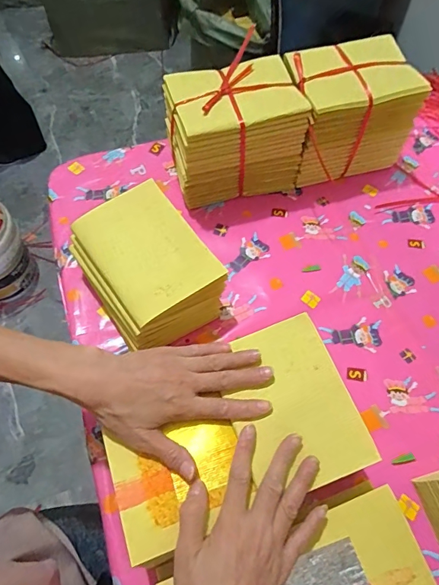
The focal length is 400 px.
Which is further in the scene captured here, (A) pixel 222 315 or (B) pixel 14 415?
(B) pixel 14 415

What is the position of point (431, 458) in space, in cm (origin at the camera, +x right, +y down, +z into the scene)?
(22.9, 17.9, 43.0)

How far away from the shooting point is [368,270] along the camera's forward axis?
53.7cm

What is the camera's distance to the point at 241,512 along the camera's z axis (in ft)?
1.090

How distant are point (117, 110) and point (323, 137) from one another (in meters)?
1.448

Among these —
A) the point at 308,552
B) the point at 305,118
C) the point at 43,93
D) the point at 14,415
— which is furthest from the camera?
the point at 43,93

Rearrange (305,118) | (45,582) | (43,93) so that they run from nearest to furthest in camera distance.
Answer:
(45,582)
(305,118)
(43,93)

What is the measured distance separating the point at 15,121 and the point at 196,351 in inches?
62.57

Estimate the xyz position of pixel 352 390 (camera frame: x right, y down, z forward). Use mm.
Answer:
(155, 114, 465)

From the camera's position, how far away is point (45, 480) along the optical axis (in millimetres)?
1087

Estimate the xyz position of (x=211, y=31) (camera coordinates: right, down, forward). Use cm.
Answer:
(-2.2, -72.7, 113.8)

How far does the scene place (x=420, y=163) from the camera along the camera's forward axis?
2.058ft

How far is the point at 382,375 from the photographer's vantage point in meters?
0.473

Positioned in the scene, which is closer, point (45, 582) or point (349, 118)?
point (45, 582)

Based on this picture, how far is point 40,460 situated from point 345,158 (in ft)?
3.578

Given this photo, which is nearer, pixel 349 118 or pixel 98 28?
pixel 349 118

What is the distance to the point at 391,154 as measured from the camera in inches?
23.17

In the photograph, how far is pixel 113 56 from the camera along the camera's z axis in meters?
1.875

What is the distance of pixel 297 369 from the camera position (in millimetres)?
398

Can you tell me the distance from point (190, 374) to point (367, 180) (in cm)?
41.7

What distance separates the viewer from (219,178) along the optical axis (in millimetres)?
538

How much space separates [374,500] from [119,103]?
70.28 inches

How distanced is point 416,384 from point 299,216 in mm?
268
